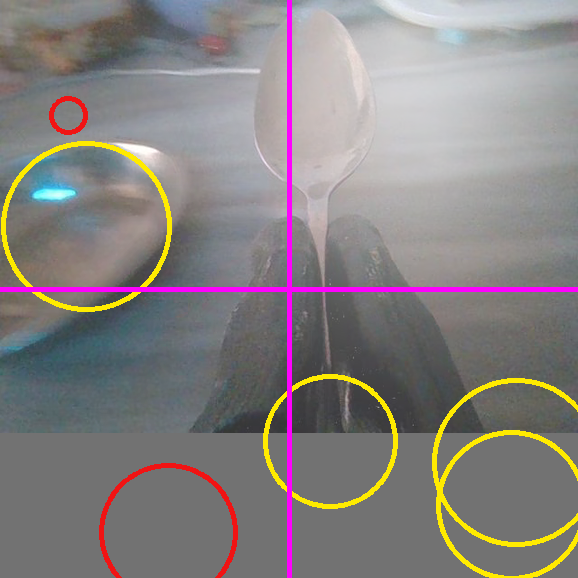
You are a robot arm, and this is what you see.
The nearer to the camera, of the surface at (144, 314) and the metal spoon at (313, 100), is the metal spoon at (313, 100).
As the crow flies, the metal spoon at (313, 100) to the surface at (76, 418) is 13.3 centimetres.
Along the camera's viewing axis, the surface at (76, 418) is 12.0 centimetres out.
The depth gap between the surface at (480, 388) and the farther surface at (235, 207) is 8.2 centimetres.
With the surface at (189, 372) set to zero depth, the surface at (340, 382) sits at -5.8 centimetres.
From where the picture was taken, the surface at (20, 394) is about 12.8 centimetres away.
